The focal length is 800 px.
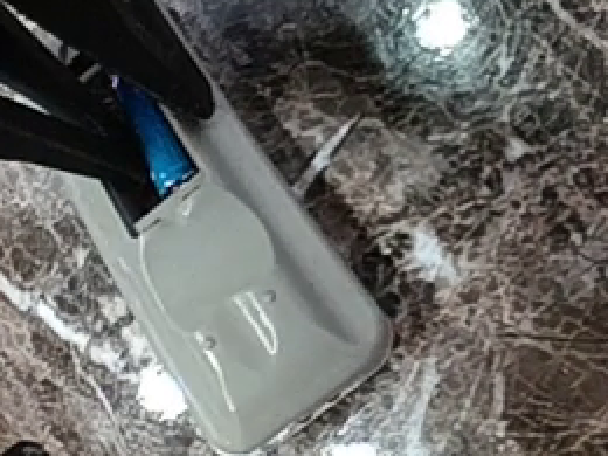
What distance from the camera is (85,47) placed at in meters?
0.156

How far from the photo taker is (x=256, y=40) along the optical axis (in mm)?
212

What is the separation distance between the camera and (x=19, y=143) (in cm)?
16.7

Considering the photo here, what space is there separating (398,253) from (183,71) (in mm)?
64

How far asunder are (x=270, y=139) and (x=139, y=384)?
0.076 metres

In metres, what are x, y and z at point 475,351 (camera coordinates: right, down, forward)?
(0.037, 0.028, 0.173)

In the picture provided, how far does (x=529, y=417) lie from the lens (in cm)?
16.5

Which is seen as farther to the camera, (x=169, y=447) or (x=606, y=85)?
(x=169, y=447)

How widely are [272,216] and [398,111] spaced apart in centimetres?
4.0

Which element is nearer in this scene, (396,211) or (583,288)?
(583,288)

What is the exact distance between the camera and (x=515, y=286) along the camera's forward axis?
6.71 inches

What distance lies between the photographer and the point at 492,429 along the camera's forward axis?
0.169 m

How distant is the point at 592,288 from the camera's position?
162 mm

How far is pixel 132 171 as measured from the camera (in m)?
0.192

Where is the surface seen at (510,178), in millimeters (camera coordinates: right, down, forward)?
(46, -11, 174)

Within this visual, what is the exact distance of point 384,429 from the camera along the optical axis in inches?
7.10

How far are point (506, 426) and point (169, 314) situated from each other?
0.261 feet

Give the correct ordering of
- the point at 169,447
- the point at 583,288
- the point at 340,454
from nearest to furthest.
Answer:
1. the point at 583,288
2. the point at 340,454
3. the point at 169,447

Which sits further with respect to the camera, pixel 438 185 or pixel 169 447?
pixel 169 447

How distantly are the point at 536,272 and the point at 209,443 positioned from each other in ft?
0.307

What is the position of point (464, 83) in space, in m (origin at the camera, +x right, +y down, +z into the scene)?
(0.037, -0.034, 0.182)

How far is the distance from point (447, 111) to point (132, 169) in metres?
0.077

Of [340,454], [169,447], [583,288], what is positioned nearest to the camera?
[583,288]
